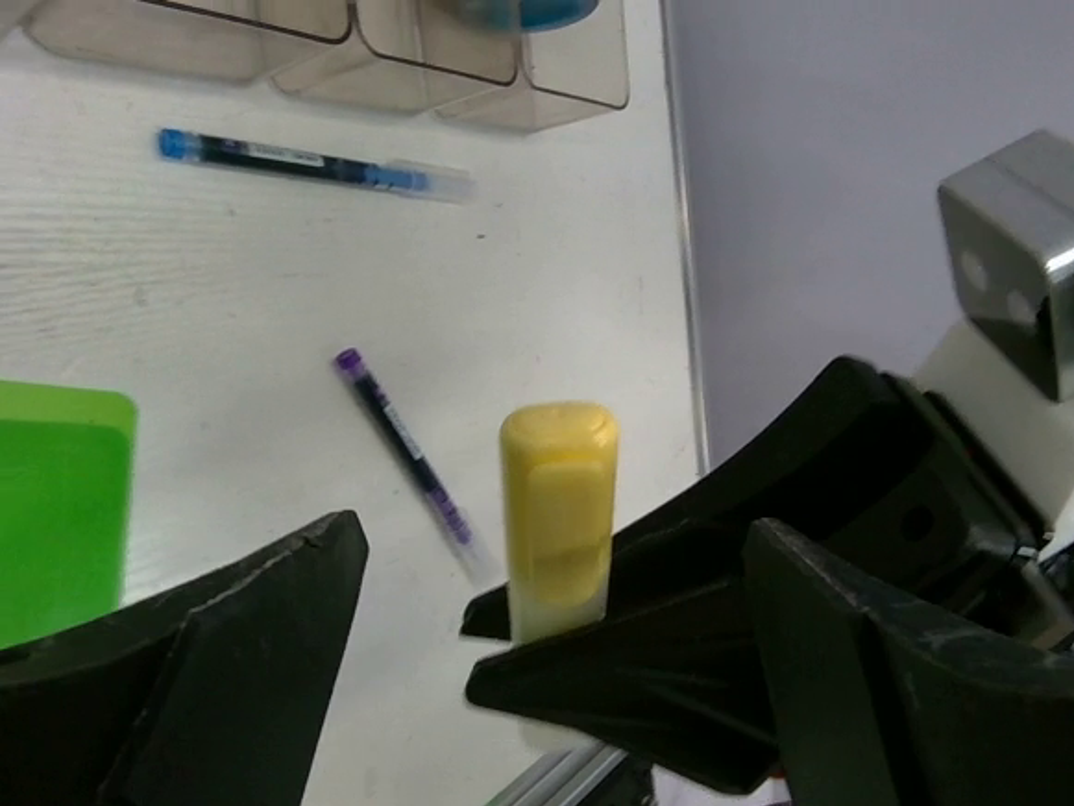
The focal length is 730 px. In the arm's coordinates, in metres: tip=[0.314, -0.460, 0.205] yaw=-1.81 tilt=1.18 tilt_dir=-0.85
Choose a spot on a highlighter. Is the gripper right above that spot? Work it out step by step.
Highlighter: pixel (557, 518)
Where the gripper would land: (524, 529)
Gap right in the picture ≈ 0.000 m
Gap up in the picture ≈ 0.003 m
Picture right, in the arm's axes = (cos(yaw), sin(yaw)) = (cos(-1.81), sin(-1.81)) = (-0.237, -0.972)
Picture up, in the arm's axes = (-sin(yaw), cos(yaw)) = (0.972, -0.237)
Move = gap right × picture right + gap up × picture up = 0.000 × (-0.237, -0.972) + 0.003 × (0.972, -0.237) = (0.003, -0.001) m
Target = tip + move = (0.314, -0.460) + (0.003, -0.001) = (0.317, -0.461) m
Distance to move = √(0.003² + (-0.001)²) = 0.003 m
Lined up (within 0.02 m)? 0.003 < 0.02, so yes
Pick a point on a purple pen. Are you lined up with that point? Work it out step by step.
Purple pen: pixel (398, 444)
Where the gripper would land: (524, 529)
Gap right in the picture ≈ 0.099 m (as if seen from straight overhead; perspective puts the point's pixel left of the landing spot)
Gap up in the picture ≈ 0.015 m
Picture right, in the arm's axes = (cos(yaw), sin(yaw)) = (cos(-1.81), sin(-1.81)) = (-0.237, -0.972)
Picture up, in the arm's axes = (-sin(yaw), cos(yaw)) = (0.972, -0.237)
Move = gap right × picture right + gap up × picture up = 0.099 × (-0.237, -0.972) + 0.015 × (0.972, -0.237) = (-0.009, -0.100) m
Target = tip + move = (0.314, -0.460) + (-0.009, -0.100) = (0.305, -0.560) m
Distance to move = √((-0.009)² + (-0.100)²) = 0.100 m
Lined up (within 0.02 m)? 0.100 ≥ 0.02, so no
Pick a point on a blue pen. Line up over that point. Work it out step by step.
Blue pen: pixel (305, 161)
Where the gripper would land: (524, 529)
Gap right in the picture ≈ 0.049 m (as if seen from straight overhead; perspective puts the point's pixel left of the landing spot)
Gap up in the picture ≈ 0.126 m
Picture right, in the arm's axes = (cos(yaw), sin(yaw)) = (cos(-1.81), sin(-1.81)) = (-0.237, -0.972)
Picture up, in the arm's axes = (-sin(yaw), cos(yaw)) = (0.972, -0.237)
Move = gap right × picture right + gap up × picture up = 0.049 × (-0.237, -0.972) + 0.126 × (0.972, -0.237) = (0.111, -0.077) m
Target = tip + move = (0.314, -0.460) + (0.111, -0.077) = (0.425, -0.537) m
Distance to move = √(0.111² + (-0.077)²) = 0.135 m
Lined up to begin with (within 0.02 m)? 0.135 ≥ 0.02, so no
